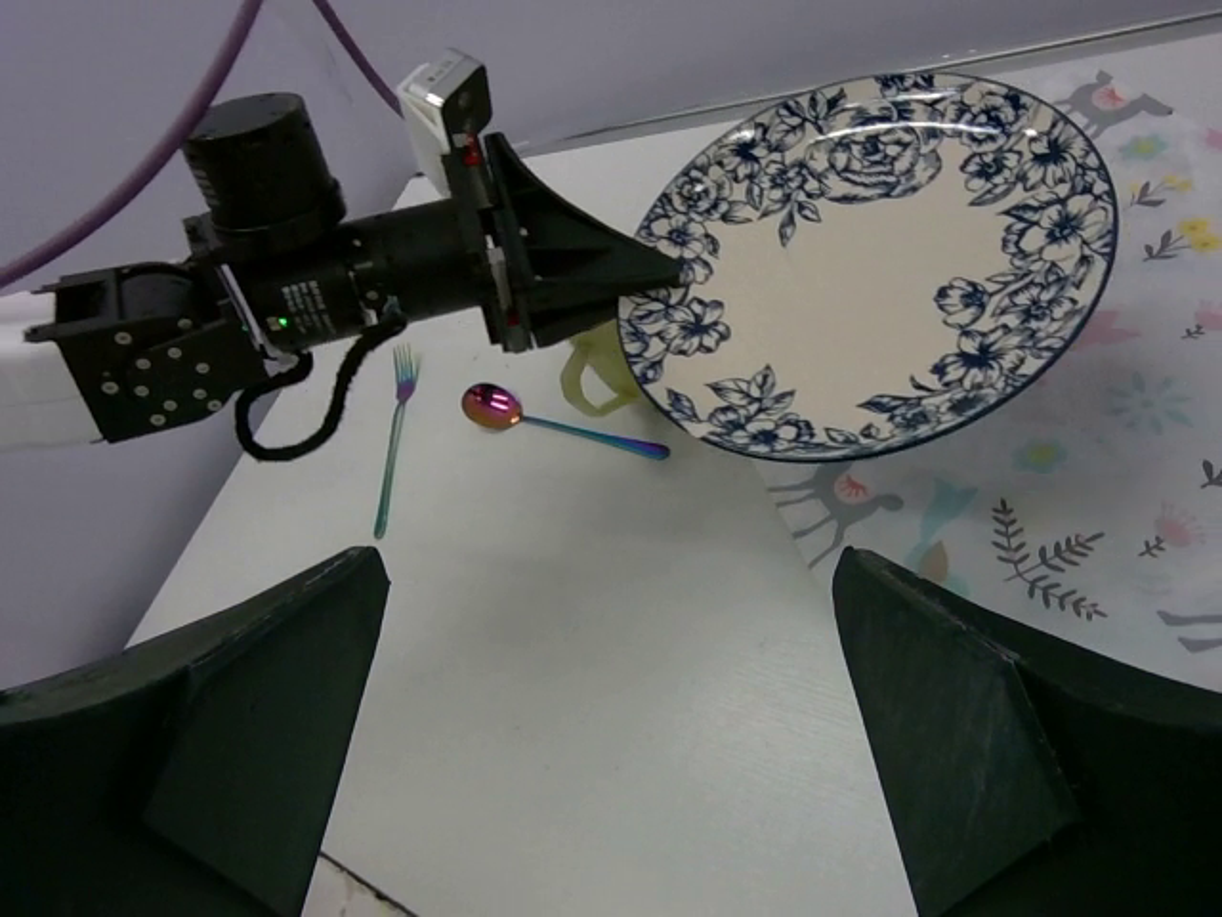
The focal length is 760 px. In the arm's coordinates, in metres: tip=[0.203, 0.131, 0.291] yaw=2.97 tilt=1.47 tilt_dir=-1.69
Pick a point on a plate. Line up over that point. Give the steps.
Plate: at (888, 258)
Where the gripper would land: (893, 799)
Offset right in the picture ≈ 0.068 m
Offset up in the picture ≈ 0.200 m
Picture right, in the arm's axes = (cos(yaw), sin(yaw)) = (cos(2.97), sin(2.97)) = (-0.985, 0.171)
Picture up, in the arm's axes = (-sin(yaw), cos(yaw)) = (-0.171, -0.985)
Move = offset right × picture right + offset up × picture up = 0.068 × (-0.985, 0.171) + 0.200 × (-0.171, -0.985) = (-0.101, -0.185) m
New position = tip + move = (0.203, 0.131) + (-0.101, -0.185) = (0.102, -0.054) m
Length of the move = √((-0.101)² + (-0.185)²) = 0.211 m
Lined up already (within 0.02 m)? 0.211 ≥ 0.02, so no
